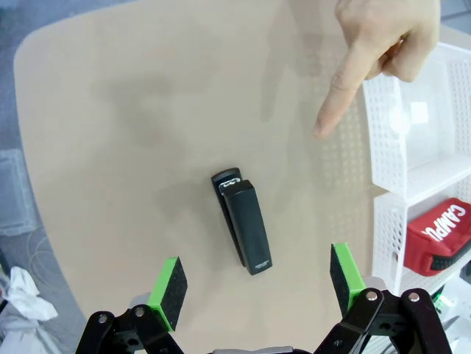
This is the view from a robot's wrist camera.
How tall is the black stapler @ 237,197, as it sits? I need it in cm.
about 5.8 cm
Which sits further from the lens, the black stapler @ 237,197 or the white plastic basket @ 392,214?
the white plastic basket
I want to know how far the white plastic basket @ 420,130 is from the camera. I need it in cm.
about 37.5 cm
